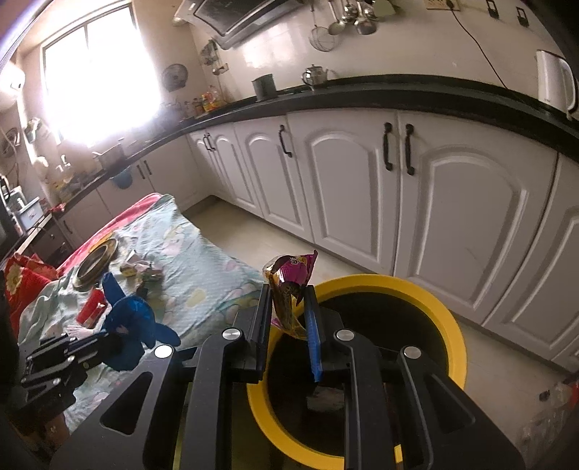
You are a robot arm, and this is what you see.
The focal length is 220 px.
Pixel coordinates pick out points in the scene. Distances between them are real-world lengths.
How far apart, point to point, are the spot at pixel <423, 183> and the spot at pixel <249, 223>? about 46.3 inches
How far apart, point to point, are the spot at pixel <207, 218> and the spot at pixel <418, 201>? about 60.5 inches
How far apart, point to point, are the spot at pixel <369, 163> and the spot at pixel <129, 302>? about 23.6 inches
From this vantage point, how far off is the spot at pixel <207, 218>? about 66.2 inches
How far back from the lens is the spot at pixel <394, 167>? about 19.7 inches
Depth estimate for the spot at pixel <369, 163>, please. about 21.8 inches
